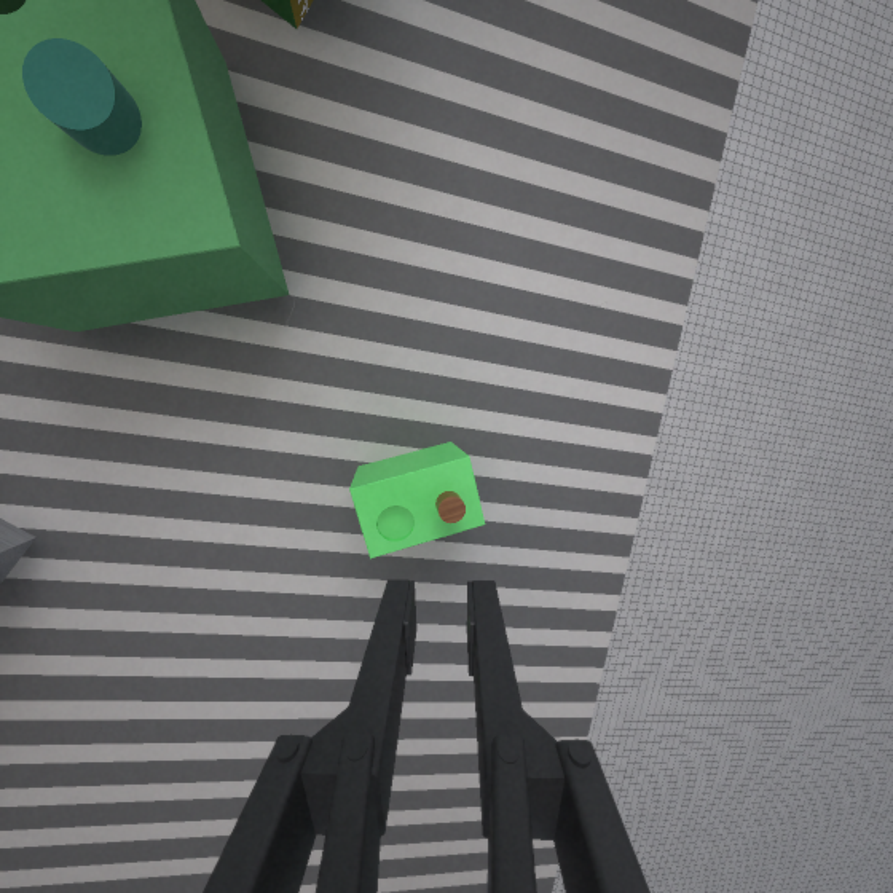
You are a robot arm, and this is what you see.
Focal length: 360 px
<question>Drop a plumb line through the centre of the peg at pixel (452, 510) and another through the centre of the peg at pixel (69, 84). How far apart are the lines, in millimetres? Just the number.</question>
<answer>205</answer>
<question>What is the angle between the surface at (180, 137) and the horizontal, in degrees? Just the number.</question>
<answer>0</answer>
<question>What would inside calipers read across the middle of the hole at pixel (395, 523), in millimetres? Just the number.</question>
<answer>20</answer>
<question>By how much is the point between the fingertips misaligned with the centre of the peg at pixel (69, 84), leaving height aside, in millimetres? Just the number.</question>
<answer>213</answer>
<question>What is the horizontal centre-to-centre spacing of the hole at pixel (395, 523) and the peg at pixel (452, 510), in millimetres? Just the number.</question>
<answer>30</answer>
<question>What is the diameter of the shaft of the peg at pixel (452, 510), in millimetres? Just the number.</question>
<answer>14</answer>
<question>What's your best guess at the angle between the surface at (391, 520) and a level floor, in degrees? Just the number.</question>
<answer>1</answer>
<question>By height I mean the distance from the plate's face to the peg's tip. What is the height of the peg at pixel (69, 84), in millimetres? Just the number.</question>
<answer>13</answer>
